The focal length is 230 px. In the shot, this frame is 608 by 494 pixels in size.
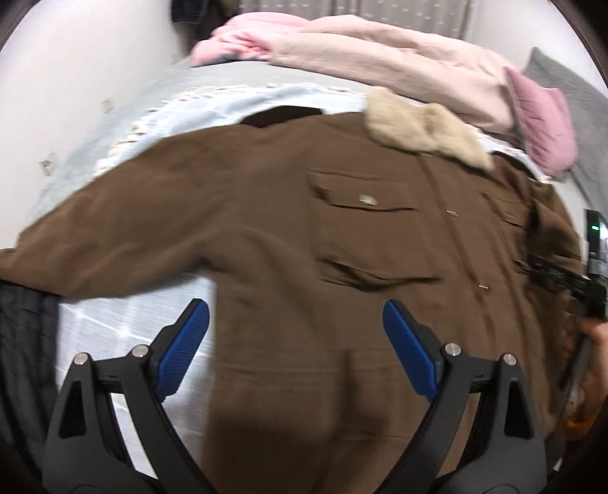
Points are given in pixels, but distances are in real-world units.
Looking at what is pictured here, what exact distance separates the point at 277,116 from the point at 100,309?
343 mm

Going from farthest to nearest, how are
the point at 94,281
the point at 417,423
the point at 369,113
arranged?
1. the point at 369,113
2. the point at 94,281
3. the point at 417,423

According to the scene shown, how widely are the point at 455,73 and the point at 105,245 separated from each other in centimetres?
91.6

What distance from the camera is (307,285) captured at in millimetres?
186

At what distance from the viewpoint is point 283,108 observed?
1.092 feet

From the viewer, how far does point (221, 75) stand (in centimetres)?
52.3

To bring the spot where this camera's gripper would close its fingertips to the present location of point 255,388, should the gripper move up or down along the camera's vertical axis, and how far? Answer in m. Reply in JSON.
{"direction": "down", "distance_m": 0.065}

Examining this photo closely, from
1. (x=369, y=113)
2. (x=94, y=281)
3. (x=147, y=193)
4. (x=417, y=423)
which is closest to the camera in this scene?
(x=417, y=423)

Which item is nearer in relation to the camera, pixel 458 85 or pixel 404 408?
pixel 404 408

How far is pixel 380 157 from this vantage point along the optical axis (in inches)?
11.13

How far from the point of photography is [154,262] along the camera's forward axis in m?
0.187

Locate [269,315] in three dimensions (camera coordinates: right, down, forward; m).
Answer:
(-0.019, 0.053, 0.169)

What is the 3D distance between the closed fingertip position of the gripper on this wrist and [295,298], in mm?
49

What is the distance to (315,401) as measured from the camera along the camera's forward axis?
13.6cm

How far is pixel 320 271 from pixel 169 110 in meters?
0.451

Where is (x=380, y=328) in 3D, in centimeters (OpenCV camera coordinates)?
(6.8, 6.7, 17.0)

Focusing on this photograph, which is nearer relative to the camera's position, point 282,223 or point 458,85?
point 282,223

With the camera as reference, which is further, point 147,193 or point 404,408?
point 147,193

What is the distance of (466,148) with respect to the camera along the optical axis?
0.298 m

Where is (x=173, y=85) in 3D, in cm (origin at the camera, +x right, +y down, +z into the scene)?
(-34.4, -45.0, 48.7)

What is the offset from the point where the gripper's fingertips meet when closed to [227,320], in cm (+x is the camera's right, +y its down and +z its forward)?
(-4.9, 2.1, 3.0)

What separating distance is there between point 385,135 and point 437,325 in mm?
253

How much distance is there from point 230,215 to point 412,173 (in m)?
0.232

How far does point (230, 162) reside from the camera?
0.255 m

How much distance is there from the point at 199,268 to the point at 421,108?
0.474 m

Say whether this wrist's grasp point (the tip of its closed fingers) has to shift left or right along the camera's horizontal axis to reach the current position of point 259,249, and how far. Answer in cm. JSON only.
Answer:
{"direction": "left", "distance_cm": 2.9}

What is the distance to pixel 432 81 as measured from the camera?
0.454m
